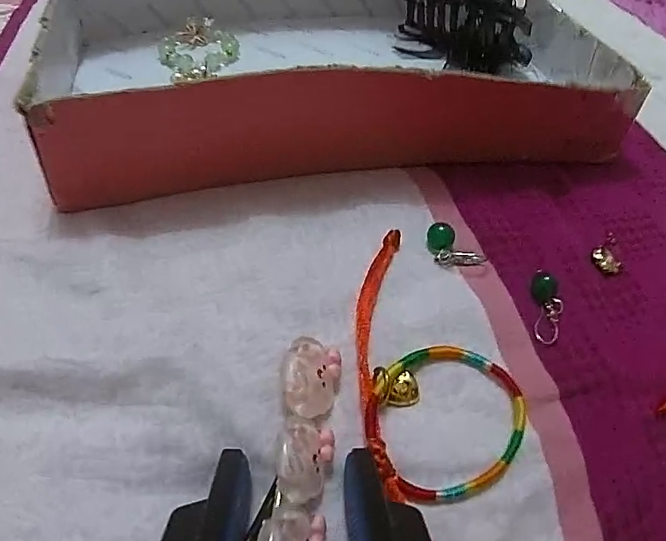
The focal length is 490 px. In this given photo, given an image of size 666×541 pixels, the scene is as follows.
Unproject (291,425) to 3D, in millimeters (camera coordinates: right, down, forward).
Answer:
(-10, 38, 116)

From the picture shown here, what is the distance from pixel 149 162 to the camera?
0.150 metres

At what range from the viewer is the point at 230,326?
5.25 inches

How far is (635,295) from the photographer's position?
0.541 feet

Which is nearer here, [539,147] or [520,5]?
[539,147]

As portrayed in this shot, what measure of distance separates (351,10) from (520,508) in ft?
0.972

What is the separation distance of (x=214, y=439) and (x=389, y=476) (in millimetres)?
44

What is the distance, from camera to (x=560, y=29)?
257 mm

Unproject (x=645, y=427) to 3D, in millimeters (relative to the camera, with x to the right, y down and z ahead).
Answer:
(101, 45, 128)

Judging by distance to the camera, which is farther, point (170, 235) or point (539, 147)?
point (539, 147)

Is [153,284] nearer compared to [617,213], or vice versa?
[153,284]

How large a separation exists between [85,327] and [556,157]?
0.208 metres

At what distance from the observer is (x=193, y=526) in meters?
0.078

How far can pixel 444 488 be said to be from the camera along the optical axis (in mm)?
111

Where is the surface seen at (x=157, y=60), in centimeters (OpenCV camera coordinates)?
(-8.7, -11.3, 22.7)

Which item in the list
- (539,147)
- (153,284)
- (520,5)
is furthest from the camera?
(520,5)

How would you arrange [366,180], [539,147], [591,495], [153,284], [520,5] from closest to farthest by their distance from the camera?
[591,495], [153,284], [366,180], [539,147], [520,5]

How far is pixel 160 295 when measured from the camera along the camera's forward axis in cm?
13.7

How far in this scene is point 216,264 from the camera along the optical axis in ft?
0.480

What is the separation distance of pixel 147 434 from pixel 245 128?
9.7 cm

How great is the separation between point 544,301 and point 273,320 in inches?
3.53

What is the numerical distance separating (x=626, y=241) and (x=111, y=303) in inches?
7.88

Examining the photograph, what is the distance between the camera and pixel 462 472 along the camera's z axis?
11.5cm
